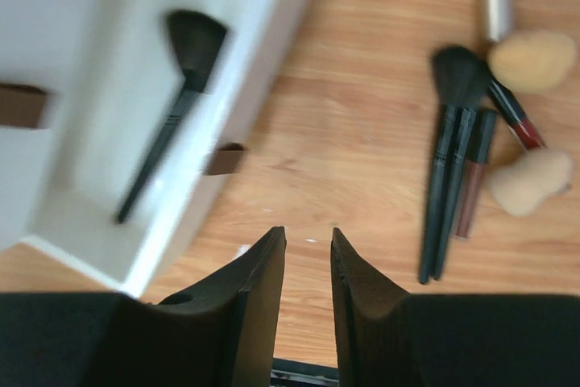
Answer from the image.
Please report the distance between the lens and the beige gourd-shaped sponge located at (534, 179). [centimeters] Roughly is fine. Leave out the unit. 23
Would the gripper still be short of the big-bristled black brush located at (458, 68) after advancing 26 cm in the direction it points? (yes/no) no
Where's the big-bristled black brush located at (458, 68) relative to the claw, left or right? right
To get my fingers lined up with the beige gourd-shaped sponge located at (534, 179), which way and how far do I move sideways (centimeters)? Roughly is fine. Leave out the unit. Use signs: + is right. 15
